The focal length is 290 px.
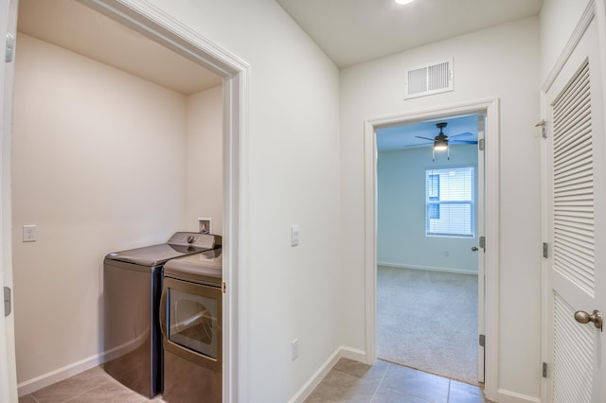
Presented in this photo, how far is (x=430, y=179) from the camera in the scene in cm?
589

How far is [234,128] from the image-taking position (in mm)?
1467

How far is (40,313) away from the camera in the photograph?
212cm

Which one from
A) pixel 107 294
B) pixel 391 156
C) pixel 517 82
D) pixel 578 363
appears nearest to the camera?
pixel 578 363

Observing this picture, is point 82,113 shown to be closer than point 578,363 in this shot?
No

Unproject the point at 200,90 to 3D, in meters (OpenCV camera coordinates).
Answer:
(-1.09, -1.18, 3.04)

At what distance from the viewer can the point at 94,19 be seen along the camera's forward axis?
185cm

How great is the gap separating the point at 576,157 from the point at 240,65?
1659 mm

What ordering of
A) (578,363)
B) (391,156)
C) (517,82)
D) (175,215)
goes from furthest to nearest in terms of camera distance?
(391,156) → (175,215) → (517,82) → (578,363)

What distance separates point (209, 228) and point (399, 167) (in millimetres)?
4507

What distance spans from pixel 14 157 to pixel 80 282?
1.04 m

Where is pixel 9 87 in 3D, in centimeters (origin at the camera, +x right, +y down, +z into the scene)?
(-75, -29, 73)

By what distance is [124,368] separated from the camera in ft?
7.06

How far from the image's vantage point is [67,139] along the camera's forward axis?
7.39 feet

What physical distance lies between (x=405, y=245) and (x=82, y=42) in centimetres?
594

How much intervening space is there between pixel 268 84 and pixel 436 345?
109 inches

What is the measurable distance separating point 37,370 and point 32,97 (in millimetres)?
1990

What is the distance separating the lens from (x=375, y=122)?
2400 millimetres

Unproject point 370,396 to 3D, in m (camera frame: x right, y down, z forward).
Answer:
(0.48, 1.38, 2.01)

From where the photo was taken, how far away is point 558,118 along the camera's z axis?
1.53m

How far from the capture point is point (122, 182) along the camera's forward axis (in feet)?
8.50
